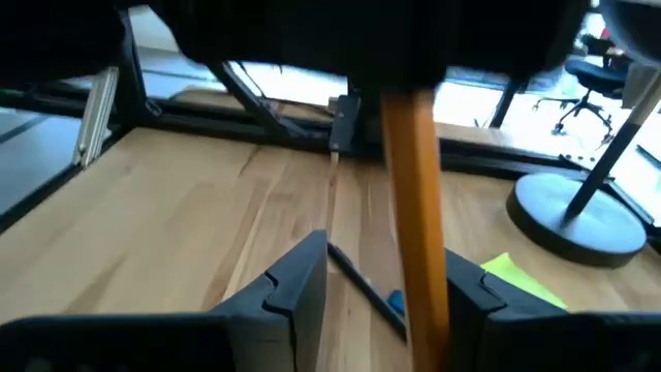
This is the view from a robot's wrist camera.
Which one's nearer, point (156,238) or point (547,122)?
Point (156,238)

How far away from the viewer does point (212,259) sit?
33 cm

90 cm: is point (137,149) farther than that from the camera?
No

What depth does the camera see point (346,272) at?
33 cm

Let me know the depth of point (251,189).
42 cm

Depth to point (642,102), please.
34 cm

